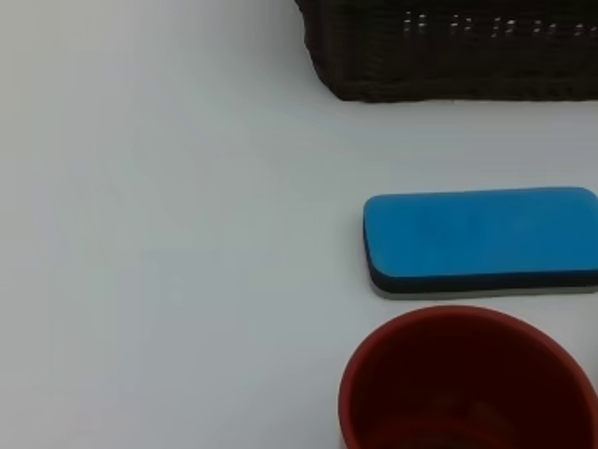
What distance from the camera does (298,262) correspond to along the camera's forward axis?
1.613ft

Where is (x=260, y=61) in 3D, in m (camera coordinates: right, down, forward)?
(-0.022, -0.094, 0.591)

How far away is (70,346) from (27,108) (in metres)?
0.163

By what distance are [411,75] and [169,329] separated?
19.7 centimetres

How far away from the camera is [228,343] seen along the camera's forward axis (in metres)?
0.458

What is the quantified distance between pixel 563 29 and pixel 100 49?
256 mm

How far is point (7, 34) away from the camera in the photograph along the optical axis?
0.597 metres

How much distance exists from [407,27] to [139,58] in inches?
6.33

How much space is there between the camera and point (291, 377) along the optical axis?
0.448 m

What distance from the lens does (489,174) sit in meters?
0.539

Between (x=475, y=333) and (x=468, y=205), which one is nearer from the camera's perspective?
(x=475, y=333)

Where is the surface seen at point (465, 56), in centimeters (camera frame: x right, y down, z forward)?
(8.7, -8.8, 54.4)

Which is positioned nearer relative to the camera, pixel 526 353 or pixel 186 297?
pixel 526 353

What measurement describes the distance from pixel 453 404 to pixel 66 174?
0.236 m

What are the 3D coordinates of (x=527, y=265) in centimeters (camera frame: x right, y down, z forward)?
(10.4, 1.9, 47.7)

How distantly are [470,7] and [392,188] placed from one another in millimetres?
96

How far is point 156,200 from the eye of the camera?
51.4 centimetres

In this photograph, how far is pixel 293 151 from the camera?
542mm

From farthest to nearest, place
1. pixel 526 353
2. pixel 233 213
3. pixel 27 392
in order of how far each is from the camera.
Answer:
pixel 233 213 → pixel 27 392 → pixel 526 353

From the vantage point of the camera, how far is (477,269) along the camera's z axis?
0.475m

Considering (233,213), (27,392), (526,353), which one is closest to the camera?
(526,353)

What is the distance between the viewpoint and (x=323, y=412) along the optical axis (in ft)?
1.437

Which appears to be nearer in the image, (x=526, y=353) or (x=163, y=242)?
(x=526, y=353)
